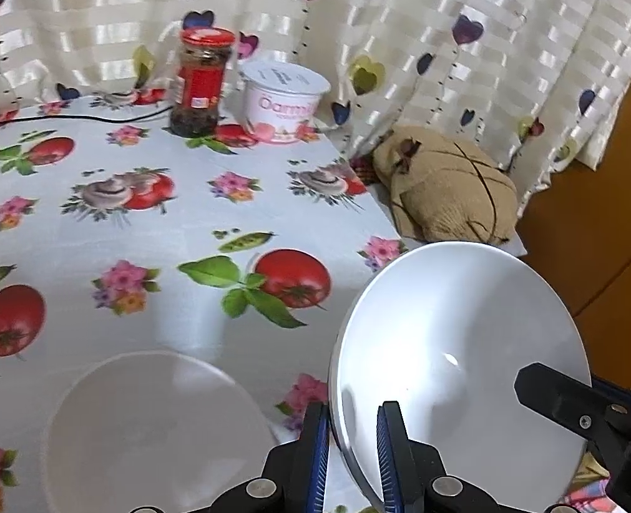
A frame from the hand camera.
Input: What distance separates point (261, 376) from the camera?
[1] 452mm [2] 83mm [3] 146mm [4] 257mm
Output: 4
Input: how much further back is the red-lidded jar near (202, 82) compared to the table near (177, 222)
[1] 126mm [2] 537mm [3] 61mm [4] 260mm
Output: 3
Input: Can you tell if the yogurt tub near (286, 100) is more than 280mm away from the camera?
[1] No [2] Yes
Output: 2
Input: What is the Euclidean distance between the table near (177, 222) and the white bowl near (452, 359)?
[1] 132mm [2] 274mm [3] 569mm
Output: 2
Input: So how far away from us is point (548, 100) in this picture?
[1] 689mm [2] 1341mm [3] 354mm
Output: 1
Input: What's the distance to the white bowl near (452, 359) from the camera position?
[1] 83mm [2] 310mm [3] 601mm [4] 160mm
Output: 4
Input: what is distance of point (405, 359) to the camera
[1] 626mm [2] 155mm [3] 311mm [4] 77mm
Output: 2
